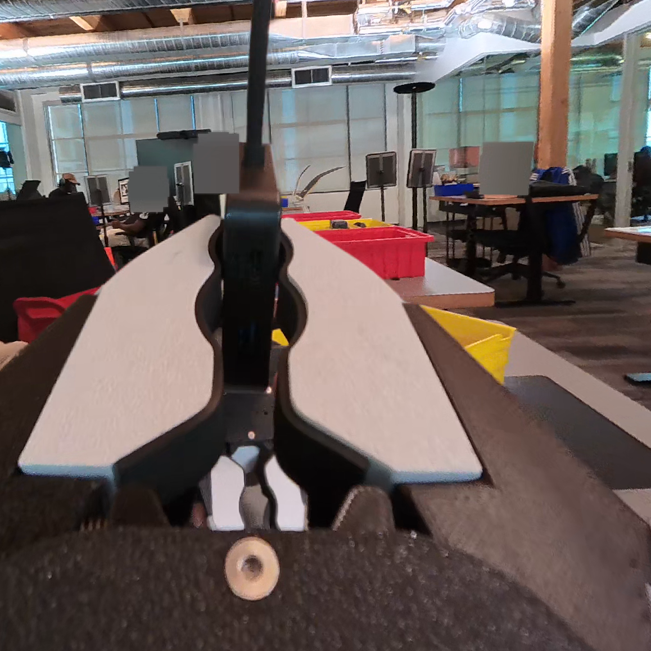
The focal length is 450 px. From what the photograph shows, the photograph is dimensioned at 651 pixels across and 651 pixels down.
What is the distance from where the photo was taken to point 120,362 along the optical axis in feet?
0.250

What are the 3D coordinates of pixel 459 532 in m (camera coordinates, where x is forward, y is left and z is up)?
(0.066, -0.015, -0.025)

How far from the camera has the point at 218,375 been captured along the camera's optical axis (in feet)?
0.254

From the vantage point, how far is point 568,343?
2.972 meters

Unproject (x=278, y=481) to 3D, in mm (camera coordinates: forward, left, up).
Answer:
(381, 45, -118)

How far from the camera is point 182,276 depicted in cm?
9.6

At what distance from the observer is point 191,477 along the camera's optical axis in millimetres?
76

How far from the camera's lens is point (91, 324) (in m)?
0.081

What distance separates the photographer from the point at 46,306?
3.009ft

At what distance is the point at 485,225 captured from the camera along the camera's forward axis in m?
4.424

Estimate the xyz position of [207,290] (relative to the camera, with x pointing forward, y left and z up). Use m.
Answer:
(0.095, 0.027, 0.008)

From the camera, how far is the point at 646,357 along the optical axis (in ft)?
9.151
